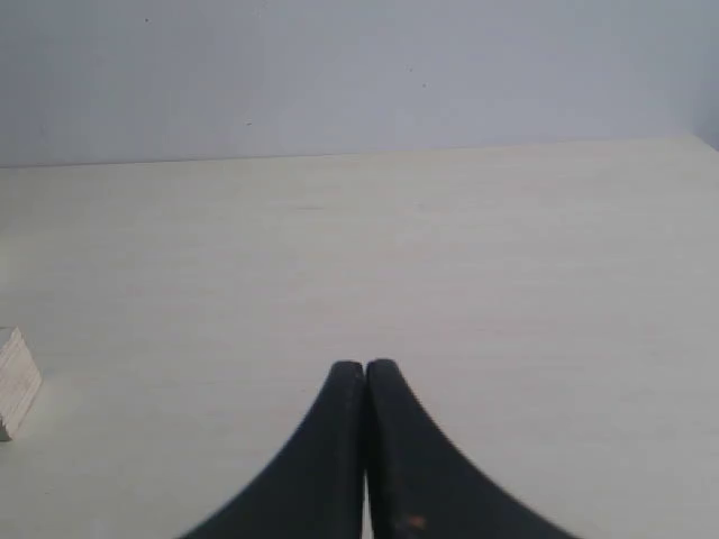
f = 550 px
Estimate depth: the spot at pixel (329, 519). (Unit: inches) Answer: 2.5 inches
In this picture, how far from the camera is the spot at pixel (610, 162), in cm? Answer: 64.6 centimetres
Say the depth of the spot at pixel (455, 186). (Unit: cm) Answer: 60.1 centimetres
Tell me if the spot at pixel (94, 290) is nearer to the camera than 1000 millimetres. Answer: Yes
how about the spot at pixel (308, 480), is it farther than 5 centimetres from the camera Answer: Yes
